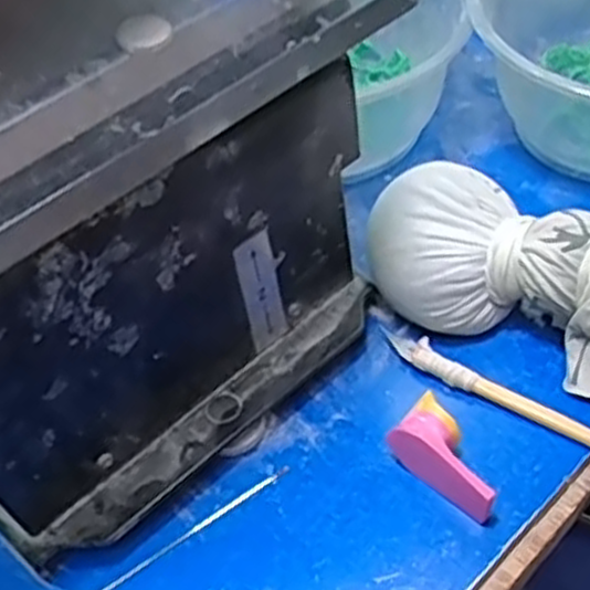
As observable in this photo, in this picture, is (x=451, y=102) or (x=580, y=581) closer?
(x=580, y=581)

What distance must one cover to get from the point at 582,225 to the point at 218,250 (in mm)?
126

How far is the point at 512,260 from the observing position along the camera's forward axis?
0.976ft

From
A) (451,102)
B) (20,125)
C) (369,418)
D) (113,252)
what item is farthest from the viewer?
(451,102)

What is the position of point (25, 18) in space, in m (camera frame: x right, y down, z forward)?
(-0.057, -0.059, 0.210)

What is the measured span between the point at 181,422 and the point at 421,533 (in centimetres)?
9.2

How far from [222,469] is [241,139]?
0.12 m

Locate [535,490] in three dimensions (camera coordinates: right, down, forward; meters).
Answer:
(0.083, 0.067, 0.276)

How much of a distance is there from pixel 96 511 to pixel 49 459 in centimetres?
2.7

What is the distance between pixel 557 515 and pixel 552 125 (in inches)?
7.17

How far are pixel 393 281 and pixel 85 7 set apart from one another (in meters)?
0.14

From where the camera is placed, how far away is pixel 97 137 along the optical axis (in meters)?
0.17

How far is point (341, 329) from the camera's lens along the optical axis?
0.32 metres

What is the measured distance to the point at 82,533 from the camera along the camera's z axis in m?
0.27

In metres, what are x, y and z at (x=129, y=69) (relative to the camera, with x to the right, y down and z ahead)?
(-0.033, -0.046, 0.195)

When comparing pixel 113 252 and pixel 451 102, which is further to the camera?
pixel 451 102

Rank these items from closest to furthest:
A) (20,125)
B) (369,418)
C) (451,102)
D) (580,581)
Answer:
(20,125), (369,418), (580,581), (451,102)

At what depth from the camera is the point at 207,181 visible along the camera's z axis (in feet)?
0.81

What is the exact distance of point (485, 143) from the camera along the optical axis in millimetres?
397

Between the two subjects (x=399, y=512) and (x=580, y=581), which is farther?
(x=580, y=581)

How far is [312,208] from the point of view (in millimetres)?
292

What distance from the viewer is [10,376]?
0.762 feet

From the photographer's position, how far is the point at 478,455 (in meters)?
0.29
